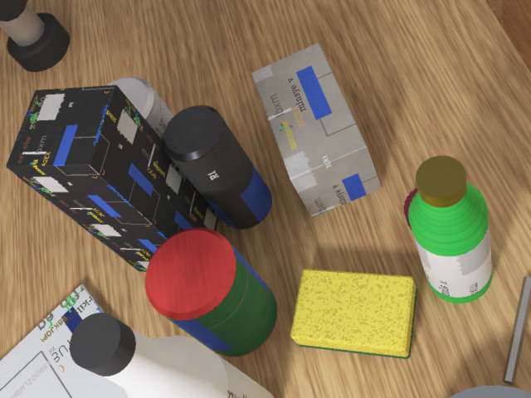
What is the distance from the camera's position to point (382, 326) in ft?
1.671

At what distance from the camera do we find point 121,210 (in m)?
0.505

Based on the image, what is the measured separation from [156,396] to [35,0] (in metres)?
0.690

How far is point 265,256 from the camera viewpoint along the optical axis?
60.2cm

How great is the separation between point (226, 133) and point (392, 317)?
19.3 centimetres

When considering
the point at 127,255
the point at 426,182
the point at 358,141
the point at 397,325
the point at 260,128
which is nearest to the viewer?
the point at 426,182

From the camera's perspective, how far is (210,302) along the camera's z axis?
0.473 m

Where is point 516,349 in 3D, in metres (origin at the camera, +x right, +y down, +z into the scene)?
(0.186, 0.112, 0.489)

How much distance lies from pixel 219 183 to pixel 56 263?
23.1 cm

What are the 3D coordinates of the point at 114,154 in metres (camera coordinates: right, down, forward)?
(-0.108, -0.032, 0.471)

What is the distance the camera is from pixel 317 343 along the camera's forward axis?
0.530 meters

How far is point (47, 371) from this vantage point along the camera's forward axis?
1.982ft

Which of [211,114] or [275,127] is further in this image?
[275,127]

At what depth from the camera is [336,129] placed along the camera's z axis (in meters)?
0.552

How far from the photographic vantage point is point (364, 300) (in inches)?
20.62

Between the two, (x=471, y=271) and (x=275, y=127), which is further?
(x=275, y=127)

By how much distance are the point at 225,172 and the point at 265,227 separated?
3.80 inches

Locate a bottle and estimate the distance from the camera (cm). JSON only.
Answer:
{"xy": [157, 363], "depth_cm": 37.5}
